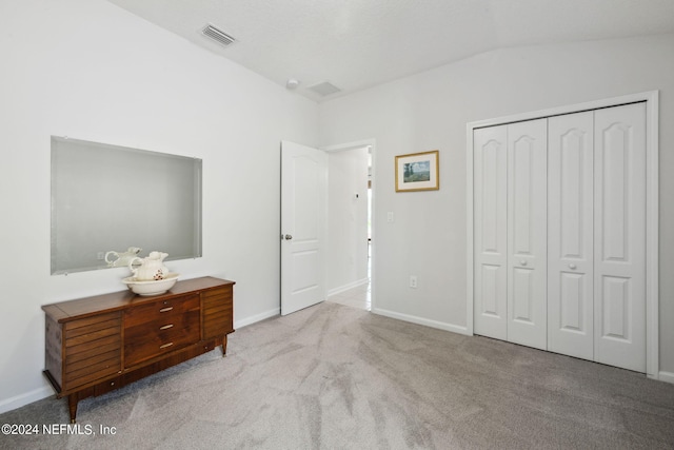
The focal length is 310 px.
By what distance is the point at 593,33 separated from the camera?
93.7 inches

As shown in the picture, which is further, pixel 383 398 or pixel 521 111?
pixel 521 111

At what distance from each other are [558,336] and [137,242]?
359 cm

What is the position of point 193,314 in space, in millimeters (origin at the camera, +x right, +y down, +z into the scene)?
(-1101, 685, 2396)

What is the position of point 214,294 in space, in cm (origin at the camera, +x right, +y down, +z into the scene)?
(-100, 57, 255)

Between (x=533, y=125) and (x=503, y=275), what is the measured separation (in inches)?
53.9

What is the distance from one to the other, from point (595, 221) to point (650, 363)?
1082 millimetres

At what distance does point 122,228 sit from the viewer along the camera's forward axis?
2422mm

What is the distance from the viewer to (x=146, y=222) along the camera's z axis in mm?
2562

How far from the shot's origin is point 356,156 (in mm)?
5059

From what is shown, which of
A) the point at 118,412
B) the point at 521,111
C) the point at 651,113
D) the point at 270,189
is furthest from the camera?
the point at 270,189

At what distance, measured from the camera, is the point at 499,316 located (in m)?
2.97

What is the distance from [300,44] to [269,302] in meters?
2.69

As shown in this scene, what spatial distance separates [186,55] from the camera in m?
2.82

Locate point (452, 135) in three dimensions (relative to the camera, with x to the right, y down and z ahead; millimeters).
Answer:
(1175, -912, 3189)

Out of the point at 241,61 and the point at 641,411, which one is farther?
the point at 241,61

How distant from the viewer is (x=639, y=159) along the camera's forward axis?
2.33 m

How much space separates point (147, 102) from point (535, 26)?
314cm

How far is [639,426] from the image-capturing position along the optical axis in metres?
1.77

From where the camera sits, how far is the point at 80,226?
2.21 meters

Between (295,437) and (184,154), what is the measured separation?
240cm

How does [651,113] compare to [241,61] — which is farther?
[241,61]

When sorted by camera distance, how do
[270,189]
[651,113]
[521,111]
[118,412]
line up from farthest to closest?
[270,189] → [521,111] → [651,113] → [118,412]
